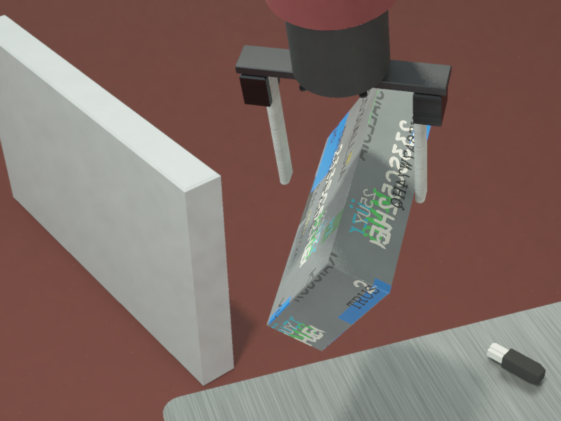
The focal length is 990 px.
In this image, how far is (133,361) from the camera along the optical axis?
183.9cm

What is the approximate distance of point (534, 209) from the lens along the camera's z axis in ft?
7.18

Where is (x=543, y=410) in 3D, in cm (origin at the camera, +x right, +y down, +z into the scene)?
(21.3, 16.2, 80.3)

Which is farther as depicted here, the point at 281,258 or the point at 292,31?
the point at 281,258

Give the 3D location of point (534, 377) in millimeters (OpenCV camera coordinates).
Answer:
(211, 138, 819)

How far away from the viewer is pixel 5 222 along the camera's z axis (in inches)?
86.25

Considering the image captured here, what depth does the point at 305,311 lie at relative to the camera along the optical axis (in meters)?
0.62

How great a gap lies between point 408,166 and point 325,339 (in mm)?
122

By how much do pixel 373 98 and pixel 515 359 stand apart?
0.30 meters

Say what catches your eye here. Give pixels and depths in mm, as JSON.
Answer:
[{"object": "box", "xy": [350, 222], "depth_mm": 588}]

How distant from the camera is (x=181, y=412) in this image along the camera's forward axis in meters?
0.81

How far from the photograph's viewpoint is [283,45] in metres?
2.83

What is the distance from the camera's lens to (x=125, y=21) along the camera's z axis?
2.98 metres

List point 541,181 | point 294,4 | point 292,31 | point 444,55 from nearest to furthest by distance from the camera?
point 294,4, point 292,31, point 541,181, point 444,55

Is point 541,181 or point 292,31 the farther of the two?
point 541,181

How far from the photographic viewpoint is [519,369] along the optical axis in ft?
2.71

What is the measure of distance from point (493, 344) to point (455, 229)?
130.7 cm

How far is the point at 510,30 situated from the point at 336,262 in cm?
246.1
